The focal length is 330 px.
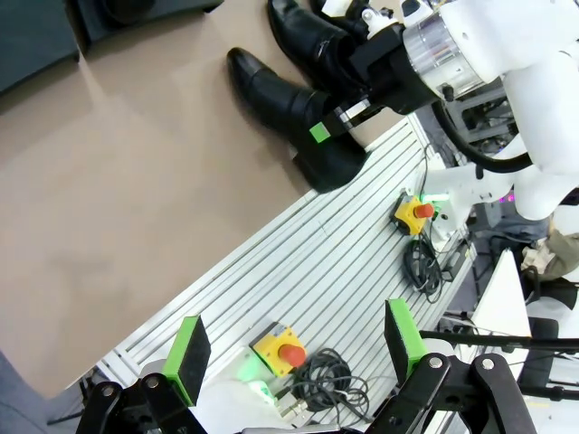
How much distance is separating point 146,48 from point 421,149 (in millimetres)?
825

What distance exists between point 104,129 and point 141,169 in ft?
0.253

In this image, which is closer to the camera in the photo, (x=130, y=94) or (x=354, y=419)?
(x=130, y=94)

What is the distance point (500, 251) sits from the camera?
101.14 inches

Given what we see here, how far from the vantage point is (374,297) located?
79.9 centimetres

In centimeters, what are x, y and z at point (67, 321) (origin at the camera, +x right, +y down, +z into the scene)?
(-28.3, 12.3, 32.9)

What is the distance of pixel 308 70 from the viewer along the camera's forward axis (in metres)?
0.546

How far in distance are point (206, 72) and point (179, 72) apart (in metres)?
0.044

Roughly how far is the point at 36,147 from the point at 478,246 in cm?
279.8

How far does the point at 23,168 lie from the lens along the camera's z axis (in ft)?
1.017

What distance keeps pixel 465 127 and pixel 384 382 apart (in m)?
2.269

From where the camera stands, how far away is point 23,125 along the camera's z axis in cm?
31.0

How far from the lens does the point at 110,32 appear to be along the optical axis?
0.324m

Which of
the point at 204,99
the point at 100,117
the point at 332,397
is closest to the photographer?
the point at 100,117

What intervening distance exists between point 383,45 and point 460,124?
2.468 metres

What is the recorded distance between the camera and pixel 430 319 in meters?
0.890

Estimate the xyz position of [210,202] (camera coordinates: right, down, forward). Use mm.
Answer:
(-117, -30, 451)

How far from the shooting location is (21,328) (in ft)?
0.957

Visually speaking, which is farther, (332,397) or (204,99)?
(332,397)

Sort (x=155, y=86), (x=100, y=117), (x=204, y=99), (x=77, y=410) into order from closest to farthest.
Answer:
(x=100, y=117), (x=155, y=86), (x=204, y=99), (x=77, y=410)

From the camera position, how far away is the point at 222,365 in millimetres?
571

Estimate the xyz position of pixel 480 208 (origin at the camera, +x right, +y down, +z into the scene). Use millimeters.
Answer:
(1140, -90, 1780)

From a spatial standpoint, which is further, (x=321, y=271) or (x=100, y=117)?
(x=321, y=271)
